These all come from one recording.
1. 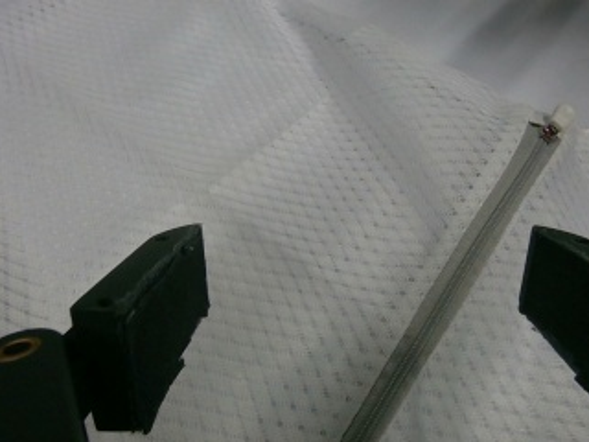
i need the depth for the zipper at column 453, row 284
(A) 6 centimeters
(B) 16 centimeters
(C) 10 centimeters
B
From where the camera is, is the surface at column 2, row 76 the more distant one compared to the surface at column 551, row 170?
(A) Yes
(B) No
A
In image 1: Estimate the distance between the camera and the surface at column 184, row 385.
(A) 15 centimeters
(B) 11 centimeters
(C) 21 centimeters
A
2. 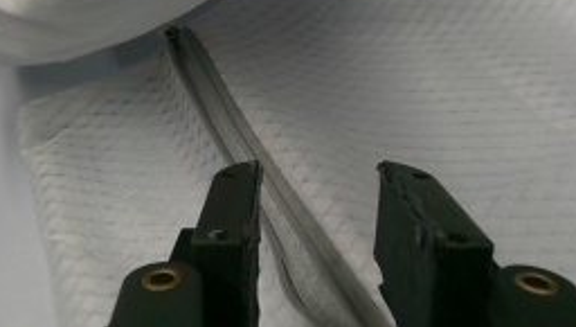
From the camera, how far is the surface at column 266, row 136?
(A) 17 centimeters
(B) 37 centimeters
A
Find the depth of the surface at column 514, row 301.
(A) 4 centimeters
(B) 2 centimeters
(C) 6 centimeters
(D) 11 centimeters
C
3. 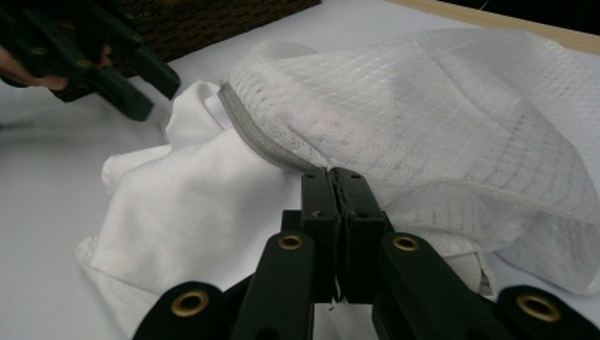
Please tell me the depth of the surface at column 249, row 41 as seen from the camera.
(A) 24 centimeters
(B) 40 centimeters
B
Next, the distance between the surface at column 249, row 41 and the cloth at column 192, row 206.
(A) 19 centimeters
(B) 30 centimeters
B
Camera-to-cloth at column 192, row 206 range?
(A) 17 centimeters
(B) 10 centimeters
A
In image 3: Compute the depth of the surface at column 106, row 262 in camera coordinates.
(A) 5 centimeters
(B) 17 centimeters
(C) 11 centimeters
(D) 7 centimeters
B
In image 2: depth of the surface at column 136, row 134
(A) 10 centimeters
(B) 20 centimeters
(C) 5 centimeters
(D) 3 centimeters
B
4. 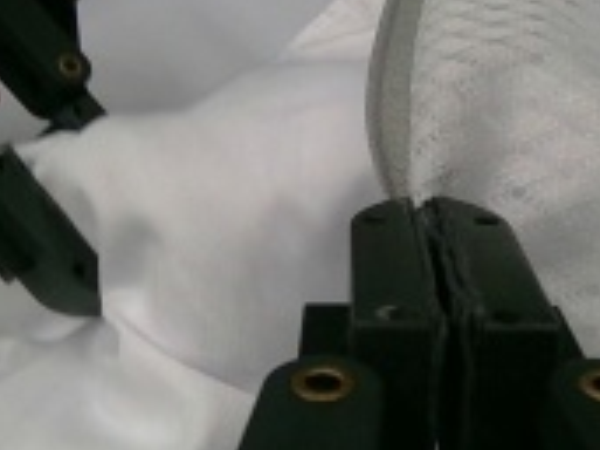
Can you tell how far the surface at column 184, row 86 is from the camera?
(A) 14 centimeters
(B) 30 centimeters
B
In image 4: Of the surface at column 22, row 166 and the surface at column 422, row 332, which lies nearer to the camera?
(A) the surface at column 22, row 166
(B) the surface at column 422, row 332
B
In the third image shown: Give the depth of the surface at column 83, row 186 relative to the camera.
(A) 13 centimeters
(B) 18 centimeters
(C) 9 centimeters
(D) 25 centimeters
D
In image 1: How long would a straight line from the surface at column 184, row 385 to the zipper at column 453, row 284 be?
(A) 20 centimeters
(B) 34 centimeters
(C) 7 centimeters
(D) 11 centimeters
D
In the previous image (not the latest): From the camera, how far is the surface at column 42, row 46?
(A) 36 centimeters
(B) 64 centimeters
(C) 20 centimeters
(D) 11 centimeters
C
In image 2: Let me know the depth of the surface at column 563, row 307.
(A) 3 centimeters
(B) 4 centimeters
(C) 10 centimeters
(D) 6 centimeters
D
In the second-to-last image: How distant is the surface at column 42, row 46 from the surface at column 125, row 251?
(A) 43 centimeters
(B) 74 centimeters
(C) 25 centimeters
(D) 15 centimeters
D
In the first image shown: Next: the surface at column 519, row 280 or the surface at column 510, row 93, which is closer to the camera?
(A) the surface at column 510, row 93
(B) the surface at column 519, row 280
B
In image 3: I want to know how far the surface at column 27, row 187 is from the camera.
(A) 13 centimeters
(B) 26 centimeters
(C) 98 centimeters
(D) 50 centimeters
B
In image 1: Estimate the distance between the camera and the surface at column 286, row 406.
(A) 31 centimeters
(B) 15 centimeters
B
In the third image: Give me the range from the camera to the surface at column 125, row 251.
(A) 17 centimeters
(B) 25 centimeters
A
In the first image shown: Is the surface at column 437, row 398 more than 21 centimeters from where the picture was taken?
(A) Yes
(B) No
B
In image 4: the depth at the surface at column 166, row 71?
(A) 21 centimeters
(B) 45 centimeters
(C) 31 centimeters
C
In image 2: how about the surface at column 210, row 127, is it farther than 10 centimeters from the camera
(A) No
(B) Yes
B
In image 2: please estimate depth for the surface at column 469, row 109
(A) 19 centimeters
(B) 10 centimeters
A
